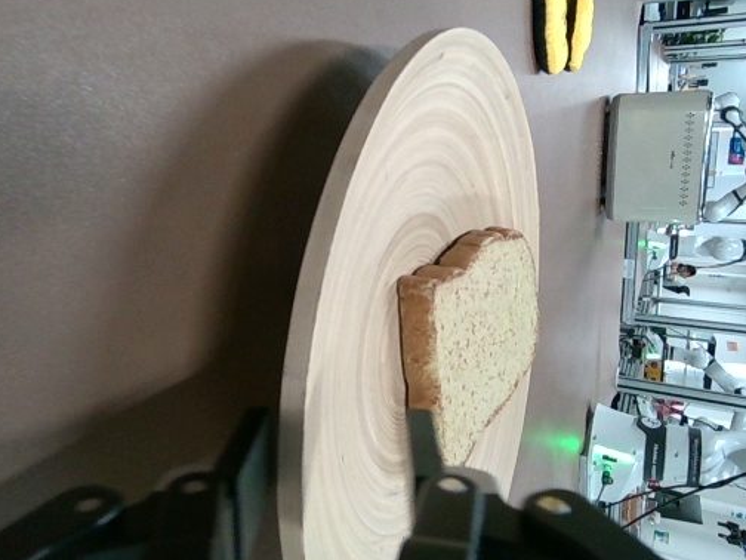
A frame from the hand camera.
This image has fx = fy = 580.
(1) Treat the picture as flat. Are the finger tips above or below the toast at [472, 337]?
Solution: below
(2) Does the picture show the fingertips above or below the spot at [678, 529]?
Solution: above
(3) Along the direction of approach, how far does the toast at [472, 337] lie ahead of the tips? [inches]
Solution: 6.0 in
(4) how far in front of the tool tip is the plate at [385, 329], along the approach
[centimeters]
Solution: 10.6 cm
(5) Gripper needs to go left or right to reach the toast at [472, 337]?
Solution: right
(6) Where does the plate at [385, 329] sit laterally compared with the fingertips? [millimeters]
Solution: 15 mm to the right
